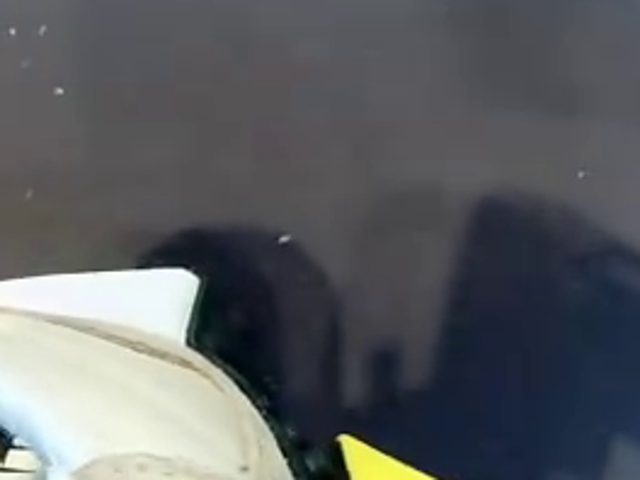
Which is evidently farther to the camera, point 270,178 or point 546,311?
point 546,311

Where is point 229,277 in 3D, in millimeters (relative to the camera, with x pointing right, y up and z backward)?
(-28, -11, -154)

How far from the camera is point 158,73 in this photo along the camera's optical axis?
0.158 m

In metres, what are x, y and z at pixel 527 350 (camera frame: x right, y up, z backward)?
(0.079, -0.041, -0.179)

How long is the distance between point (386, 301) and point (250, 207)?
5.4 cm

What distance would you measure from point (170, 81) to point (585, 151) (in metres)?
0.175

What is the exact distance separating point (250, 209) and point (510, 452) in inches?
5.10

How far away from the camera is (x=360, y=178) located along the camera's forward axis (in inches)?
6.73

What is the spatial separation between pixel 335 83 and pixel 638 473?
0.220m

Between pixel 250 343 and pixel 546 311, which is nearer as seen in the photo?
pixel 250 343

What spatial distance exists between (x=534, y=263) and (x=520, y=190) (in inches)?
1.13

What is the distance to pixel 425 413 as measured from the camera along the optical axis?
0.537 ft

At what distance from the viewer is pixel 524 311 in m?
0.181

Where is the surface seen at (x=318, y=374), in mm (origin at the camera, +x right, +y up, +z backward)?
(0, -42, -156)

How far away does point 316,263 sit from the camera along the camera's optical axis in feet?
0.531

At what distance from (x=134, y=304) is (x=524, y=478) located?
0.158m

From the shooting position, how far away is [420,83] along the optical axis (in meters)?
0.185

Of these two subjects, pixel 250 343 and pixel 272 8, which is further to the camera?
pixel 272 8

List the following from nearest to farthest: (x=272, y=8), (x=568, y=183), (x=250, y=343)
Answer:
1. (x=250, y=343)
2. (x=272, y=8)
3. (x=568, y=183)

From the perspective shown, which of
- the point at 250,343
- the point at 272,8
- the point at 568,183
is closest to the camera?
the point at 250,343

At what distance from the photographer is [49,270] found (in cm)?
13.9

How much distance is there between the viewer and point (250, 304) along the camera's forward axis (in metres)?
0.154

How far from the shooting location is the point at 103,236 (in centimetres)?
14.5
